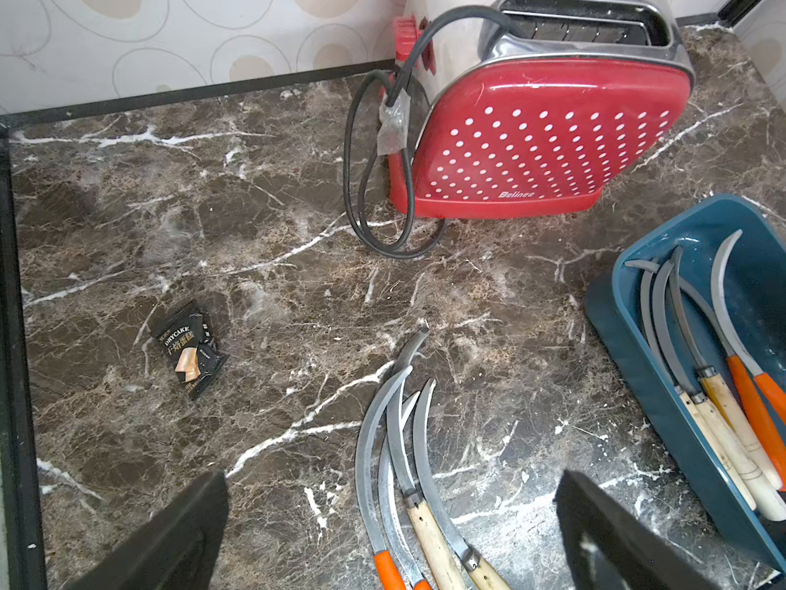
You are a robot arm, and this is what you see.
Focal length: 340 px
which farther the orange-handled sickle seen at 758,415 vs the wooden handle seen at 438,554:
orange-handled sickle
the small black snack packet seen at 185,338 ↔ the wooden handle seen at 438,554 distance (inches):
12
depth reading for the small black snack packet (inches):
13
